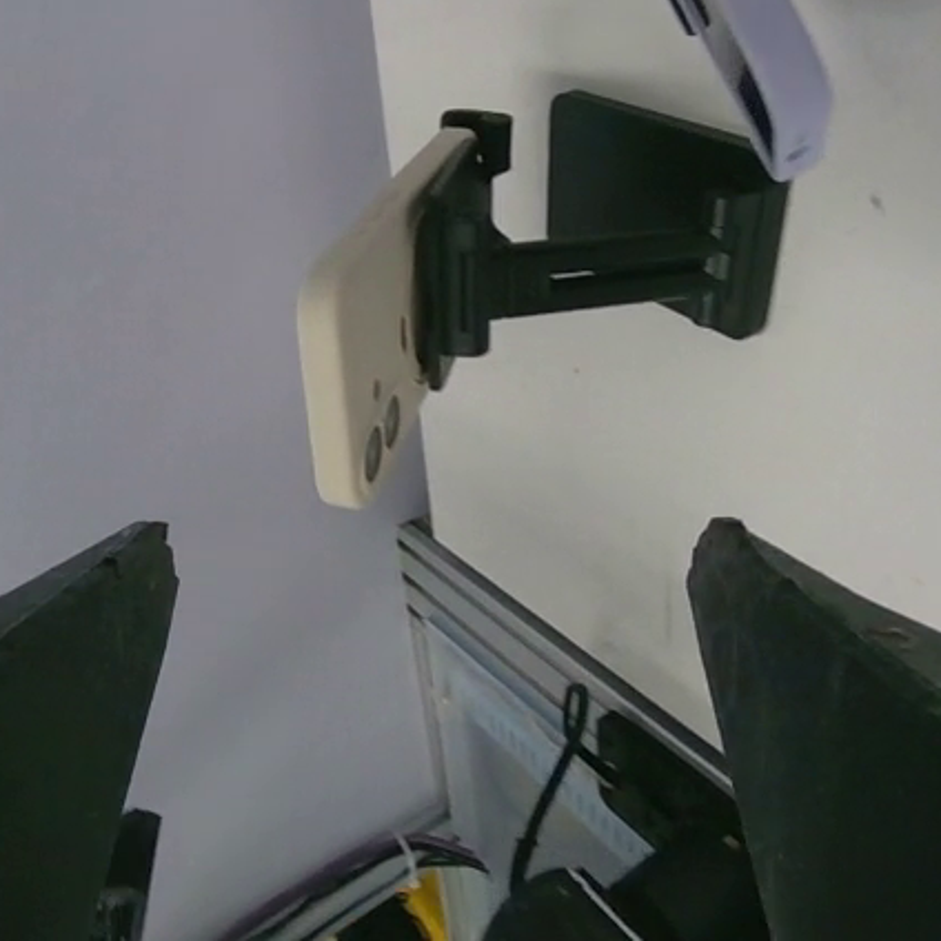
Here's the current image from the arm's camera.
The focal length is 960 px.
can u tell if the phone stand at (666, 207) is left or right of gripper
right
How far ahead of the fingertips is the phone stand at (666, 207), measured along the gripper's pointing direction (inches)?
about 7.7 in
